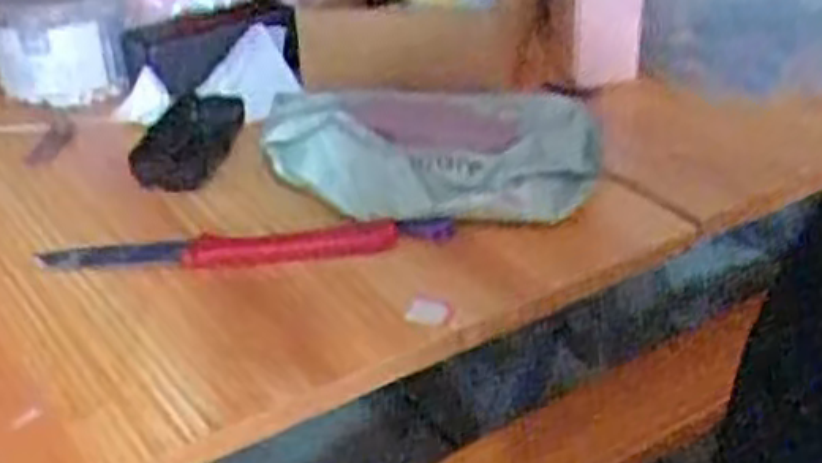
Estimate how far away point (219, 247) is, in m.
0.64
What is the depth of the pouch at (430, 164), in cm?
67.8
